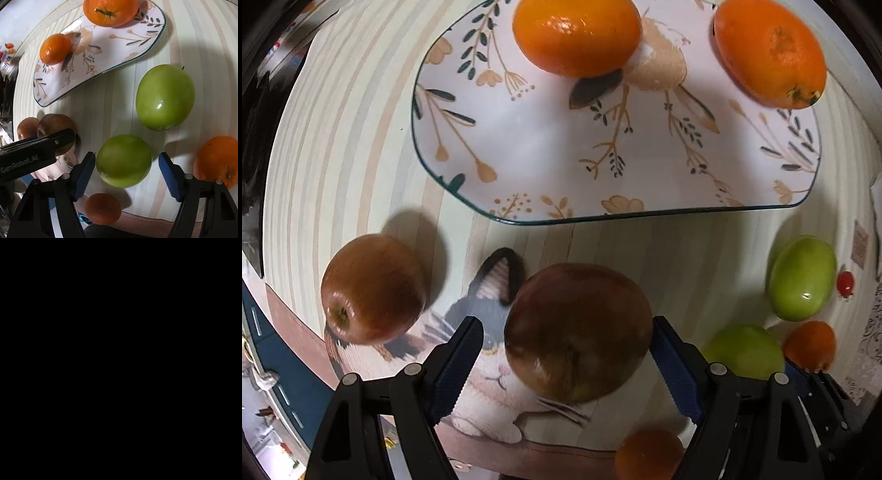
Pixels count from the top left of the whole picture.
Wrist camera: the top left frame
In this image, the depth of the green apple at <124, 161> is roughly 0.08 metres.
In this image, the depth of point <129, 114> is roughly 0.14 metres.
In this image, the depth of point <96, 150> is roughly 0.16 metres.
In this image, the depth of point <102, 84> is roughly 0.15 metres.
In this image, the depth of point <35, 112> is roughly 0.24 metres.
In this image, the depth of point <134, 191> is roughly 0.14 metres.
